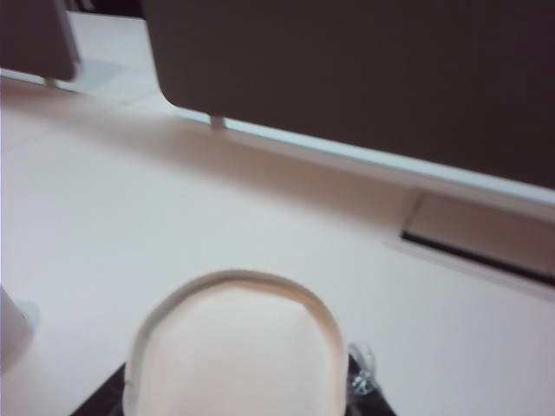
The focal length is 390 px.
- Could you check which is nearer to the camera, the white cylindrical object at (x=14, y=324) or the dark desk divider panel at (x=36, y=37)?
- The white cylindrical object
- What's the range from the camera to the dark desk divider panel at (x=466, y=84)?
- Approximately 0.391 m
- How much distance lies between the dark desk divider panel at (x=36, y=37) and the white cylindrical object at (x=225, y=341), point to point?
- Approximately 0.797 m
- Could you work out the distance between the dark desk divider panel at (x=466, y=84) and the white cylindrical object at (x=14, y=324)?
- Approximately 0.433 m
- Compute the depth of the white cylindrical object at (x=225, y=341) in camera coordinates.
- Approximately 0.098 m
